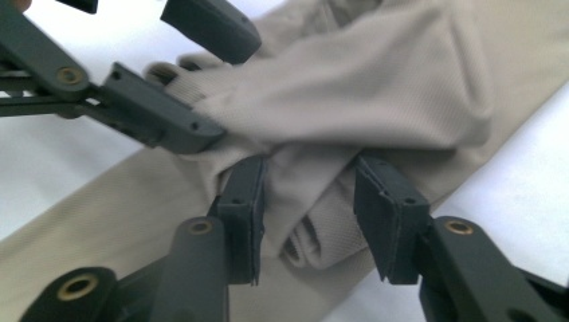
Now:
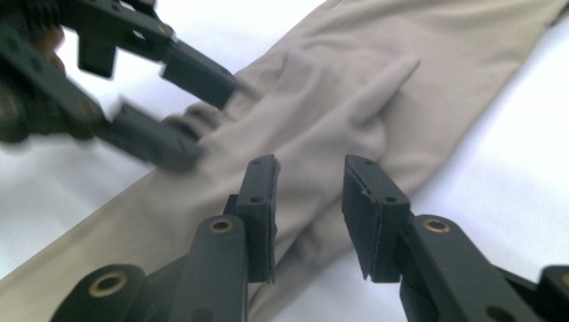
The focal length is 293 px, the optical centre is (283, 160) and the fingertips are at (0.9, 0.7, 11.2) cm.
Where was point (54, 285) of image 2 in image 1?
[37, 268]
